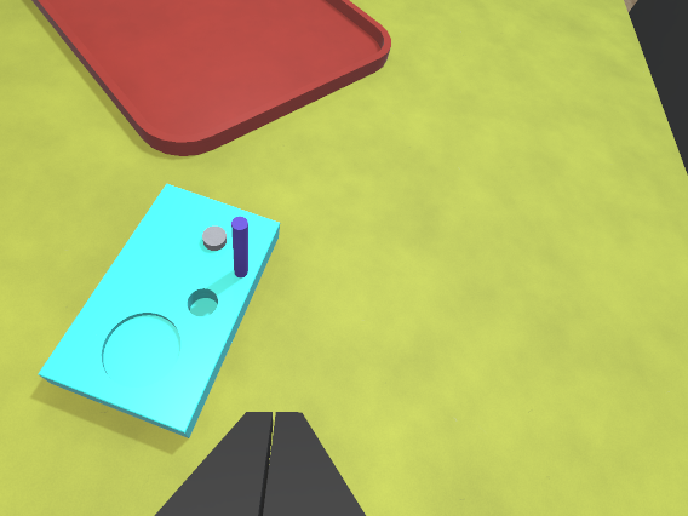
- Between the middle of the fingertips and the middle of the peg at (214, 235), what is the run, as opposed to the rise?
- 13.1 cm.
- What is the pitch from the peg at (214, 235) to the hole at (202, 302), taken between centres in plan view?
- 4.3 cm.
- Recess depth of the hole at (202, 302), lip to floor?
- 1.4 cm.
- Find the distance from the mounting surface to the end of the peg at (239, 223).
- 5.5 cm.
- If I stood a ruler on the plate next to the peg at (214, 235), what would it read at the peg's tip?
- 0.6 cm.
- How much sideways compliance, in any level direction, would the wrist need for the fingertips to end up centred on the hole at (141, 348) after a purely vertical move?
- 8.8 cm.
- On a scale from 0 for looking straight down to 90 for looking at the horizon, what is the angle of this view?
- 31°.
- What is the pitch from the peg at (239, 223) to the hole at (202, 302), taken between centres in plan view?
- 3.0 cm.
